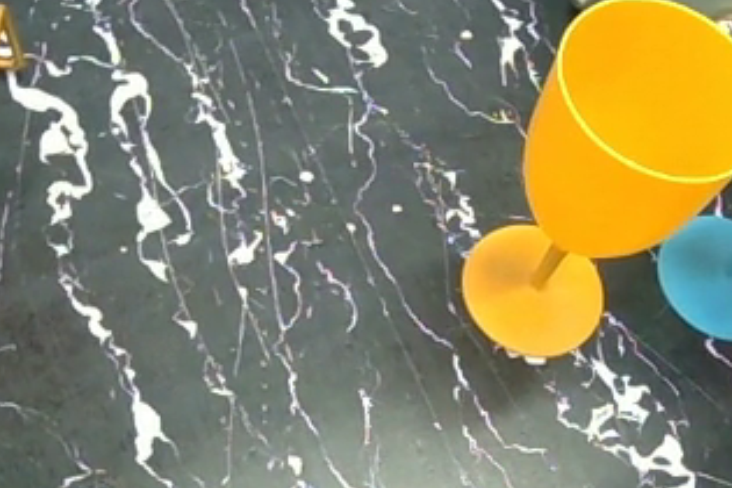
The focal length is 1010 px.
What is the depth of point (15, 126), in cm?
49.4
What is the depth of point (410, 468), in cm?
46.9
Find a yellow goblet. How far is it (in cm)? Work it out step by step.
Position in the image: (647, 131)
Edges: (532, 116), (665, 236)
Size in pixels = √((665 - 532)² + (236 - 116)²) = 179 px
True size ≈ 6.9 cm
Depth = focal length × true size / size in pixels = 1010 × 6.9 / 179 = 38.9 cm
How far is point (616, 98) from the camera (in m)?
0.42
